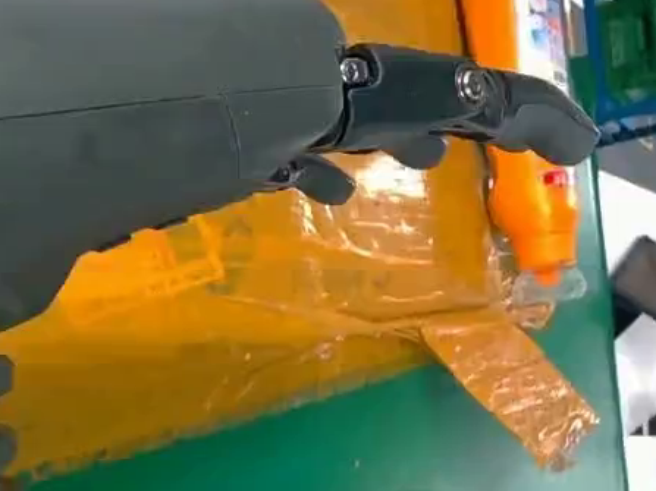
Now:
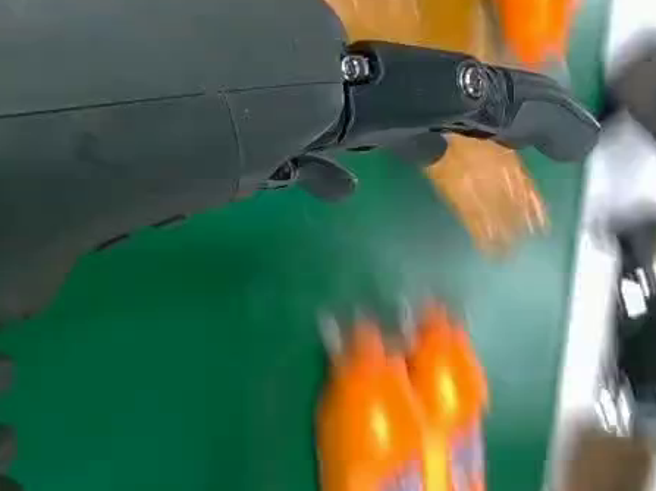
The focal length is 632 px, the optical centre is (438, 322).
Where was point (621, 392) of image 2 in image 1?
out of view
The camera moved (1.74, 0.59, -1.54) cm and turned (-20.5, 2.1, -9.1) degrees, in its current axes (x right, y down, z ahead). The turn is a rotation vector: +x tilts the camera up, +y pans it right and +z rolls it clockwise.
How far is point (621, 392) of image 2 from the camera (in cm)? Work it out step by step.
Match in image 1: out of view, so can't triangulate
Estimated depth ≈ 118.2 cm
